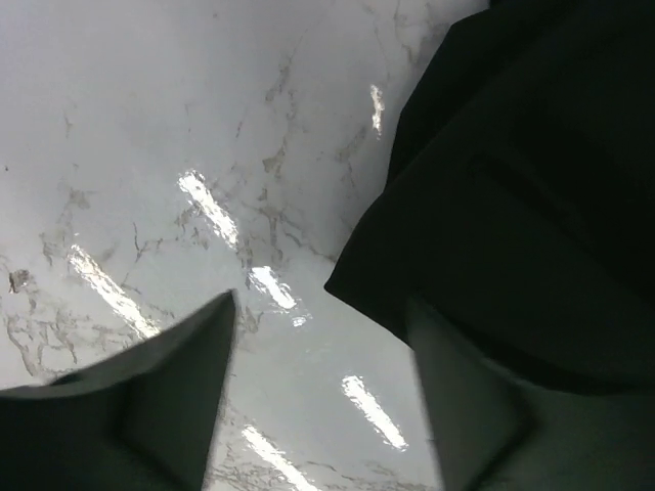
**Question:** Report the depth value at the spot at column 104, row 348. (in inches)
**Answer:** 7.2

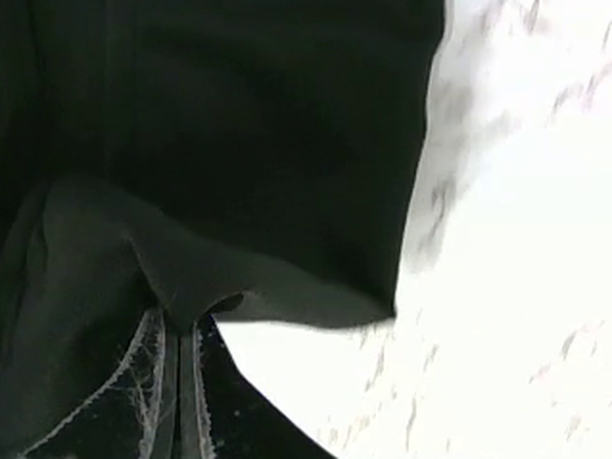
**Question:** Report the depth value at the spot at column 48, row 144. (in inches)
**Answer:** 10.9

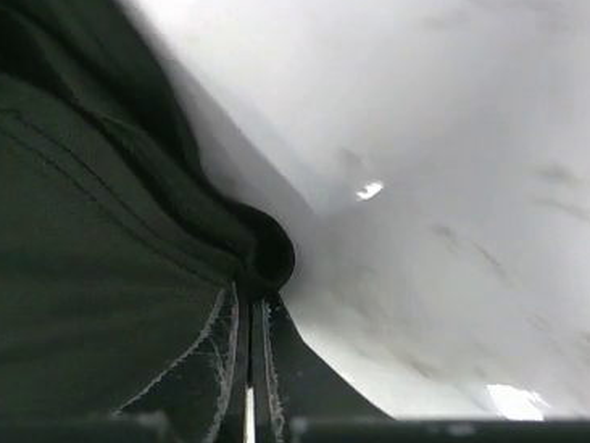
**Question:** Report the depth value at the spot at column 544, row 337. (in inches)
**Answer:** 4.9

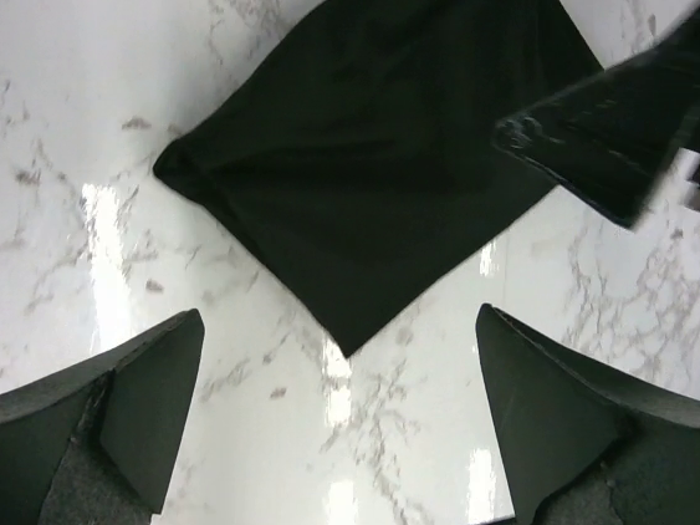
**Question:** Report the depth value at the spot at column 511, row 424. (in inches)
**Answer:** 4.8

